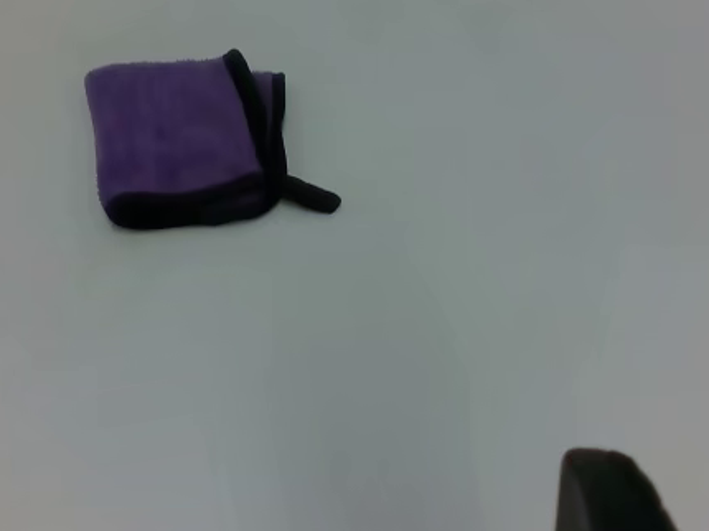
- Give the pixel coordinates of the rag. Answer "missing" if you can't see it.
- (185, 139)
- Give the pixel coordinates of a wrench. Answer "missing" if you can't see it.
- missing
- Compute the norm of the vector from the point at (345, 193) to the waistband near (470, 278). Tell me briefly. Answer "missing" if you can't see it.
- missing
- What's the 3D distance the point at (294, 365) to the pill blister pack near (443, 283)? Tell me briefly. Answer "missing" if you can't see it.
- missing
